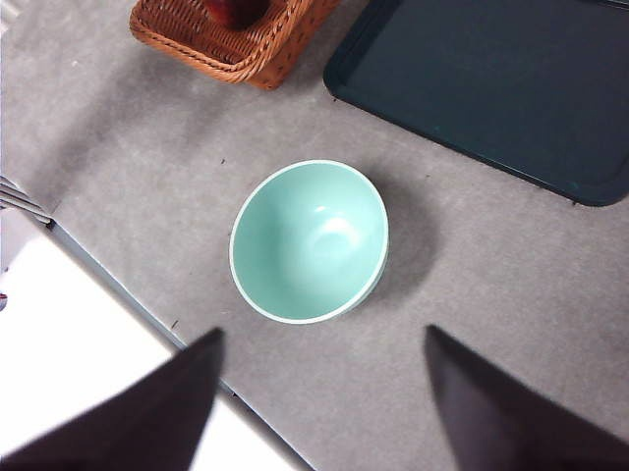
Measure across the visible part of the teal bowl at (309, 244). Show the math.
Physical size ≈ 11.9 cm
Opposite edges: (308, 161), (308, 322)
Size in the image = 322 - 161 = 161 px
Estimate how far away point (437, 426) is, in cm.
29.2
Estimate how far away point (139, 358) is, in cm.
39.4
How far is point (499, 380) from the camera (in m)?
0.089
